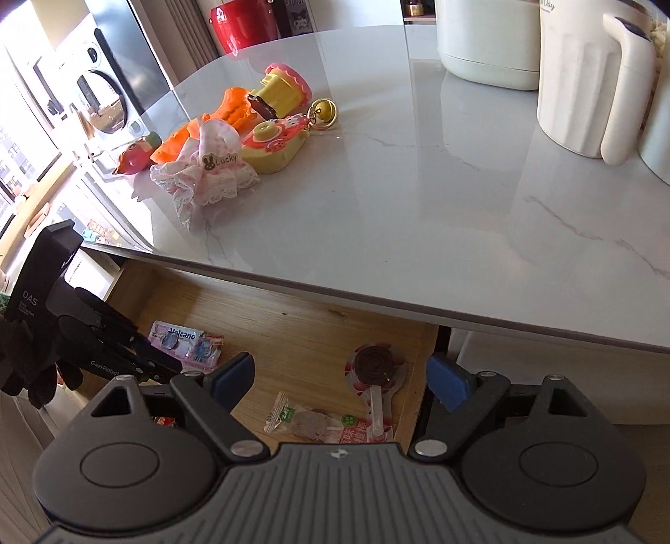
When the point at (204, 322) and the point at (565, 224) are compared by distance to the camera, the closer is the point at (565, 224).
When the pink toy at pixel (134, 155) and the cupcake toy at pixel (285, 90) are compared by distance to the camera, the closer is the cupcake toy.
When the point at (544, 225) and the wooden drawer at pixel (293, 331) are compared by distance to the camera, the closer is the point at (544, 225).
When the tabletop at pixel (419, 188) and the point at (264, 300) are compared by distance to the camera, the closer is the tabletop at pixel (419, 188).
